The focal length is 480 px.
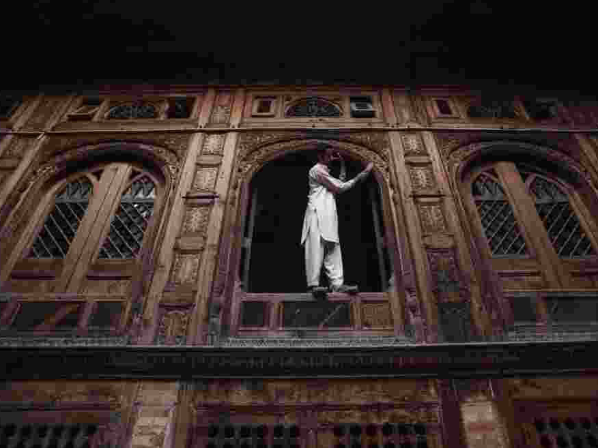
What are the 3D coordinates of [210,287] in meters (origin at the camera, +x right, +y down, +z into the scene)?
(-0.84, 0.60, 4.55)

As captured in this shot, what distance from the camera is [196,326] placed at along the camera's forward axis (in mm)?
4199

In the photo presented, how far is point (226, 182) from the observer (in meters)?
5.68

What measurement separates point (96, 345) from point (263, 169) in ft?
10.0

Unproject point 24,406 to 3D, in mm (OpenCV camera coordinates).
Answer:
(-2059, 1368, 3649)

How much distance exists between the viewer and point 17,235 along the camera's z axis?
5343 millimetres

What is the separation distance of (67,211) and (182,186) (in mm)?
1417

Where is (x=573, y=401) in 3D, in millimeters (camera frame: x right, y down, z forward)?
(2100, 1365, 3562)

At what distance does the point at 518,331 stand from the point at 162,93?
6128 millimetres

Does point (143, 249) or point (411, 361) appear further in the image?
point (143, 249)

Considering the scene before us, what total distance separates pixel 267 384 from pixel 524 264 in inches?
118

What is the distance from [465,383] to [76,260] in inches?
156

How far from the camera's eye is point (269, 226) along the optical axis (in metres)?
7.37

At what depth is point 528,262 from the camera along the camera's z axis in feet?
16.3

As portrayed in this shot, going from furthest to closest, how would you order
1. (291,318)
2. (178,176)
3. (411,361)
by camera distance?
(178,176) > (291,318) > (411,361)

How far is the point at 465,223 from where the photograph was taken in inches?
202

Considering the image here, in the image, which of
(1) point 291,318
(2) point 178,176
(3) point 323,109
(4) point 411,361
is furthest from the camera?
(3) point 323,109

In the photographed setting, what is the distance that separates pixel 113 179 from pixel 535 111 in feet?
20.0

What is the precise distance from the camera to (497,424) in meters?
3.41

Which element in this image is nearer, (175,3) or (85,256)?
(85,256)

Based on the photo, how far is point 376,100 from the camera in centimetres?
726

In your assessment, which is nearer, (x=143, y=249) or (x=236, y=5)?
(x=143, y=249)

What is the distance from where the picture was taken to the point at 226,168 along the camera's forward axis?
5.92 meters
